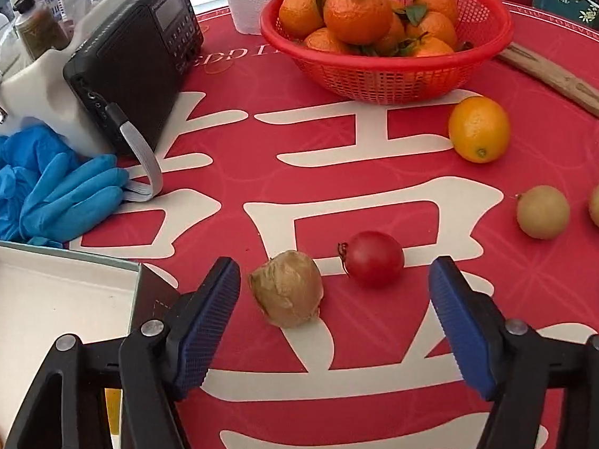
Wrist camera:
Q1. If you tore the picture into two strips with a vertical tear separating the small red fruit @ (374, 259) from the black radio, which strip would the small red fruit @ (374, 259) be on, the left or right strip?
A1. right

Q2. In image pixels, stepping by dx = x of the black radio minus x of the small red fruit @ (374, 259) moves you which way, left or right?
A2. left

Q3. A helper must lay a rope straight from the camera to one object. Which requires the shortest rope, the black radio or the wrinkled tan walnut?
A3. the wrinkled tan walnut

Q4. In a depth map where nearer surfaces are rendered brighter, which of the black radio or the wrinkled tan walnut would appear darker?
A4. the black radio

